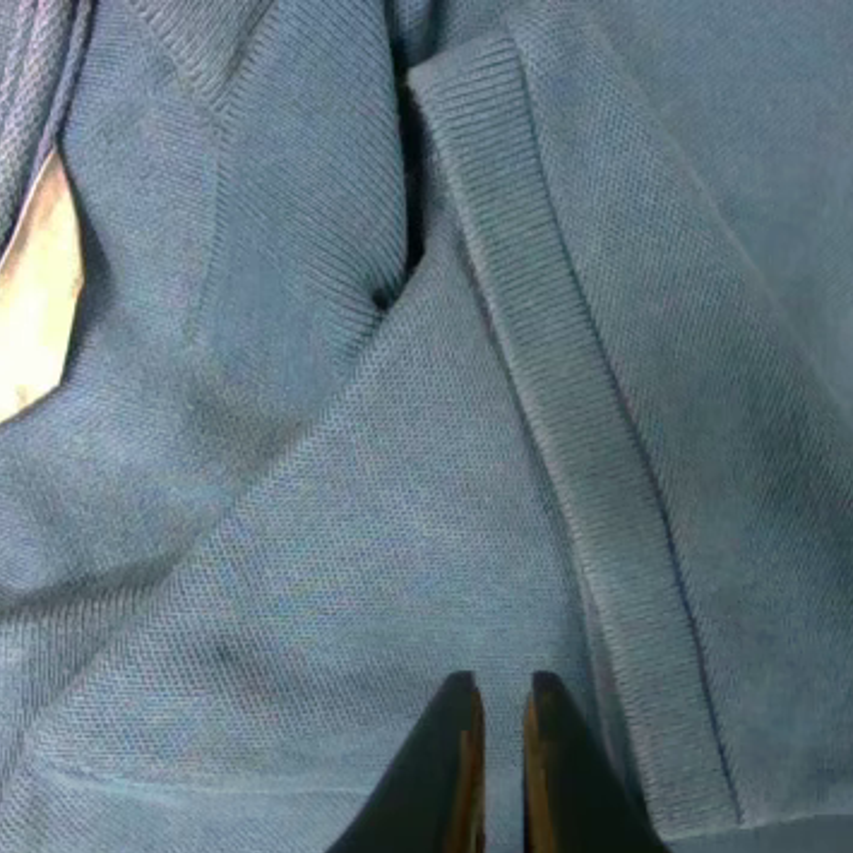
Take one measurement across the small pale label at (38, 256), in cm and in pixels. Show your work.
True size ≈ 4.6 cm
Endpoints: (2, 420), (60, 162)
Size in the image = √((60 − 2)² + (420 − 162)²) = 264 px
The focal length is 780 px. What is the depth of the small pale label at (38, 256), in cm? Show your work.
Distance from the camera = focal length × true size / size in the image = 780 × 4.6 / 264 = 13.6 cm
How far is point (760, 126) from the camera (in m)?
0.161
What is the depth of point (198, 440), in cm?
14.6
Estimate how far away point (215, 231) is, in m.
0.139
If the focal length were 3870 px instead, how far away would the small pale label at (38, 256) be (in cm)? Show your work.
Distance from the camera = focal length × true size / size in the image = 3870 × 4.6 / 264 = 67.4 cm
